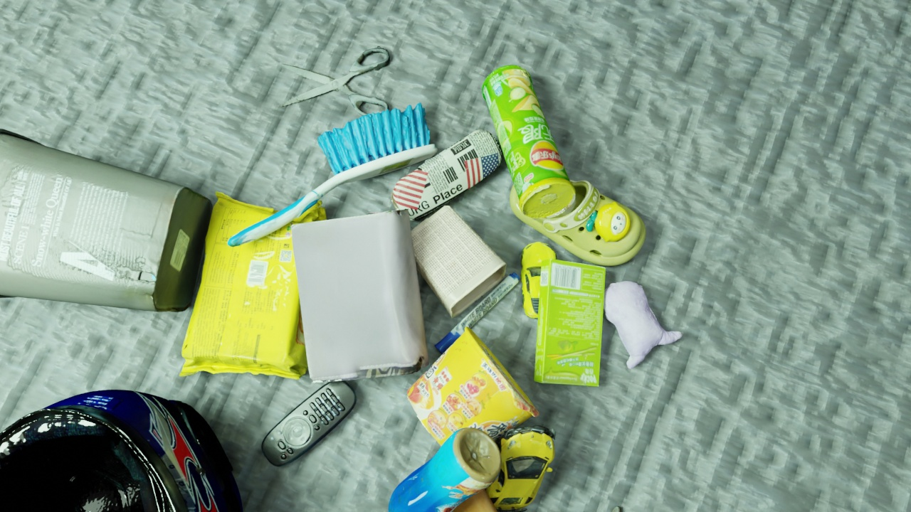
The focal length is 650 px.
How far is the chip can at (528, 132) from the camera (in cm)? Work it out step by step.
Edge pixels: (505, 65), (554, 217)
Actual size across the line of sight ~ 21.0 cm
Size in pixels = sqrt((554 - 505)**2 + (217 - 65)**2) = 160 px
Distance from the camera = focal length * actual size / size in pixels = 650 * 21.0 / 160 = 85.3 cm
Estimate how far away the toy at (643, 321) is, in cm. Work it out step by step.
Edge pixels: (611, 283), (652, 349)
Actual size across the line of sight ~ 10.1 cm
Size in pixels = sqrt((652 - 611)**2 + (349 - 283)**2) = 78 px
Distance from the camera = focal length * actual size / size in pixels = 650 * 10.1 / 78 = 84.2 cm
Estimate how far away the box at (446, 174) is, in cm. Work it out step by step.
Edge pixels: (394, 207), (498, 144)
Actual size across the line of sight ~ 16.2 cm
Size in pixels = sqrt((498 - 394)**2 + (207 - 144)**2) = 122 px
Distance from the camera = focal length * actual size / size in pixels = 650 * 16.2 / 122 = 86.3 cm
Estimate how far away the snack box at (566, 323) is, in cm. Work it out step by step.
Edge pixels: (574, 262), (566, 385)
Actual size across the line of sight ~ 15.7 cm
Size in pixels = sqrt((574 - 566)**2 + (385 - 262)**2) = 123 px
Distance from the camera = focal length * actual size / size in pixels = 650 * 15.7 / 123 = 83.0 cm
